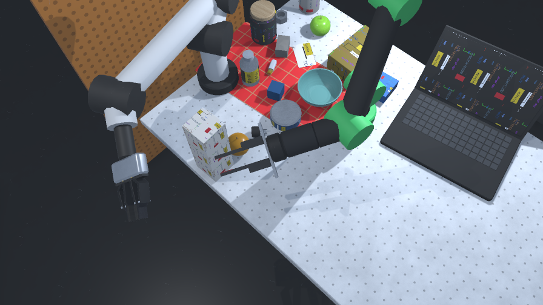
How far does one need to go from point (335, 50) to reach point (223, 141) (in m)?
0.451

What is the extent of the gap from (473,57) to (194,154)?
29.56 inches

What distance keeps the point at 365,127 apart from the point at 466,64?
0.468 m

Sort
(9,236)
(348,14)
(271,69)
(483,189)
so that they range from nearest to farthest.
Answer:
(483,189)
(271,69)
(9,236)
(348,14)

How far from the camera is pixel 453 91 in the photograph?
1256 mm

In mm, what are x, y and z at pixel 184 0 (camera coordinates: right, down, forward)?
(-306, -536, 1636)

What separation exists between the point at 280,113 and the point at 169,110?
316 mm

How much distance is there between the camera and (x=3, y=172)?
2119mm

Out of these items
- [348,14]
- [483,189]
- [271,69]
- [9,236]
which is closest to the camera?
[483,189]

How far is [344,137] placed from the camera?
36.86 inches

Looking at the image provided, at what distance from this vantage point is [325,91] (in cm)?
131.9

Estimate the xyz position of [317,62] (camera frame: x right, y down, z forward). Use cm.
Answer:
(13.7, -26.5, 137.3)

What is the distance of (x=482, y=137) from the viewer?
1.228 m

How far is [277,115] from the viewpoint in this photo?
1.249 m

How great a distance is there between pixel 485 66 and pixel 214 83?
0.717m

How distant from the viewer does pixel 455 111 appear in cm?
126.6

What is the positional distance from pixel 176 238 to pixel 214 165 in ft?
3.021

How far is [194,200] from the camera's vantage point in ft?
6.652

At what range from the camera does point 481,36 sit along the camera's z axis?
2.416m

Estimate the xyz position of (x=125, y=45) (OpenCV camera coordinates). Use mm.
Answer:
(-491, -359, 1559)

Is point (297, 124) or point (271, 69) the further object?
point (271, 69)

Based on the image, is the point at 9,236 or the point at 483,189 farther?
the point at 9,236
